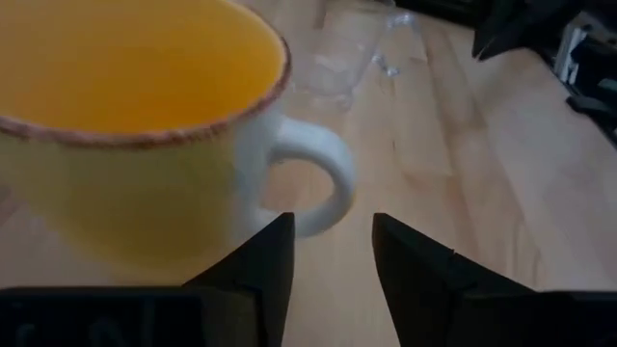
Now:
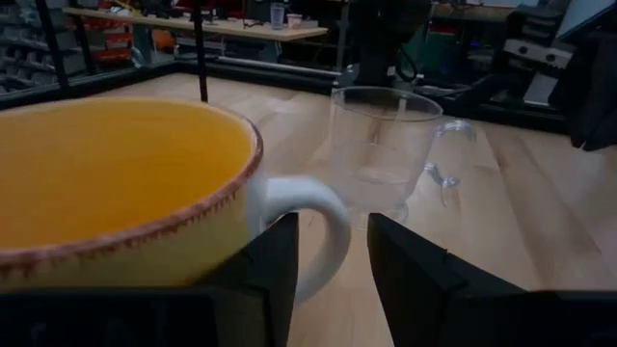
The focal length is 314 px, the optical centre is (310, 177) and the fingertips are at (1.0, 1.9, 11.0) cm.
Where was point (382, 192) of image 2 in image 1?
[336, 81]
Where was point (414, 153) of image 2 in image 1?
[365, 44]
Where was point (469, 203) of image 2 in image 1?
[403, 91]
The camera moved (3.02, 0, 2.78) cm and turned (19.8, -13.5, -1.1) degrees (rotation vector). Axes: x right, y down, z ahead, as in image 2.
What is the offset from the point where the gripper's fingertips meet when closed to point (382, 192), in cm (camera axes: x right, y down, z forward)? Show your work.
Match in image 1: (336, 81)
Lens distortion: small
Without the rotation = (336, 81) rotated by (-19.8, 13.5, 1.1) degrees = (412, 192)
Disparity in x = 412 - 382 = 30 px
Pixels from centre = 412 - 310 = 102 px
Depth = (focal length · move right - pixels from centre · move ahead) / disparity = (314 · 3.02 - 102 · 2.78) / 30 = (948.28 - 283.56) / 30 = 664.72 / 30 = 22.2 cm
Right of the camera = (x - centre x) · depth / focal length = (382 - 310) · 22.2 / 314 = 5.1 cm
Down from the camera = (y - centre y) · depth / focal length = (192 - 177) · 22.2 / 314 = 1.1 cm
From the fingertips = (right, down, depth) - fingertips = (5.1, 1.1, 22.2) - (1.0, 1.9, 11.0) = (4.1, -0.8, 11.2) cm
Between the fingers? no
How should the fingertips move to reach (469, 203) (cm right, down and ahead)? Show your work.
Match in image 1: (403, 91)
Lens distortion: small, but the shift is too small to rely on once the turn is undone
Estimated depth ≈ 26.6 cm
Right of the camera ≈ 13.6 cm
Down from the camera ≈ 2.3 cm
From the fingertips = (right, down, depth) - fingertips = (13.6, 2.3, 26.6) - (1.0, 1.9, 11.0) = (12.6, 0.4, 15.6) cm
Between the fingers? no
